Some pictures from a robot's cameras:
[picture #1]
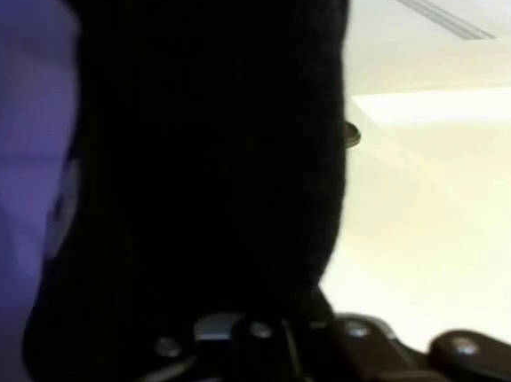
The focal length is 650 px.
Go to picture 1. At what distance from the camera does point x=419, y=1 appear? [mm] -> 1178
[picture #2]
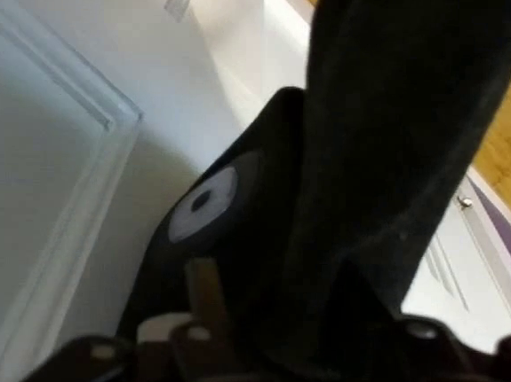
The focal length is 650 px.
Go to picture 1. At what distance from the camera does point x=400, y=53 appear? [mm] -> 931
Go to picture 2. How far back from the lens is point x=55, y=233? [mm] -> 252
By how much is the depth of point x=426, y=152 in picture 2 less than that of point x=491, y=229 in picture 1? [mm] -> 441
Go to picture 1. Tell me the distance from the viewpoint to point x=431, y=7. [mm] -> 1142
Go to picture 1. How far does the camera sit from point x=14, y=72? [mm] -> 754
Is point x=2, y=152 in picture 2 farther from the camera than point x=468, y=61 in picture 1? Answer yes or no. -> no
